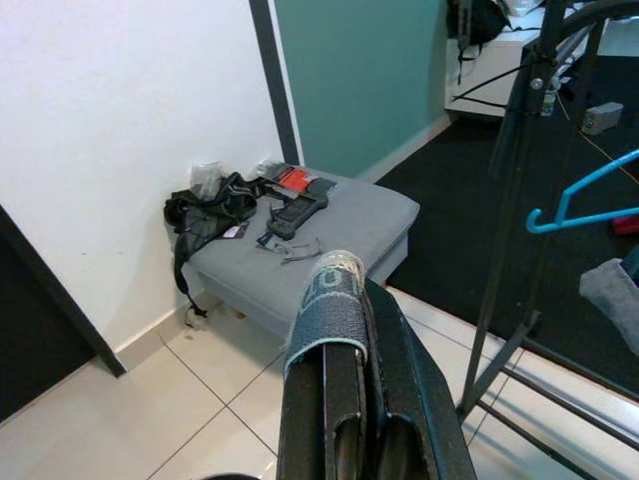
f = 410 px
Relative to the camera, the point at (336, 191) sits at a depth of 113.6 centimetres.
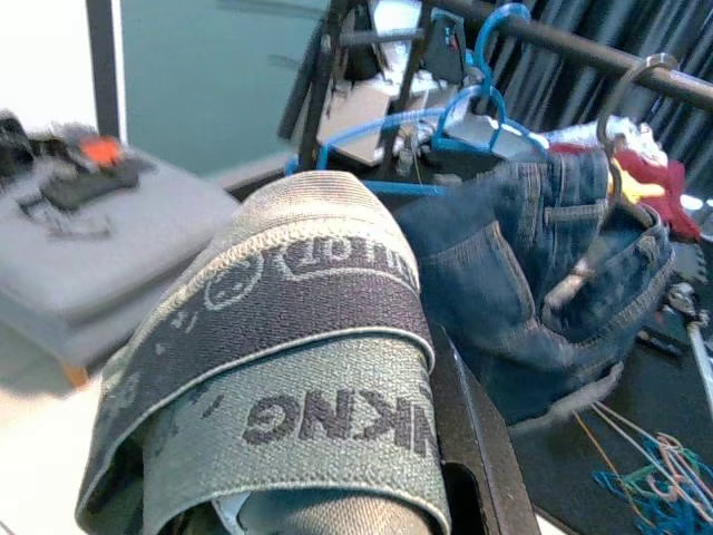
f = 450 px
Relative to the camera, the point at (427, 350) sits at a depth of 6.9 centimetres.
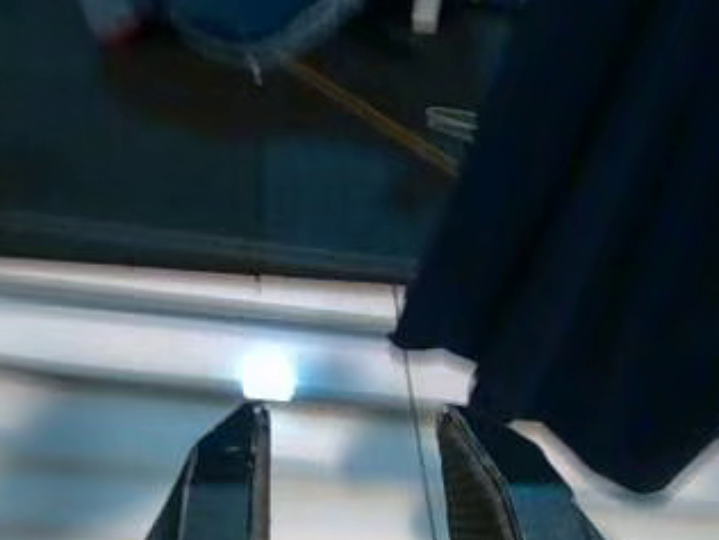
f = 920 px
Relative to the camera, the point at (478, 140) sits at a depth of 71.3 centimetres.
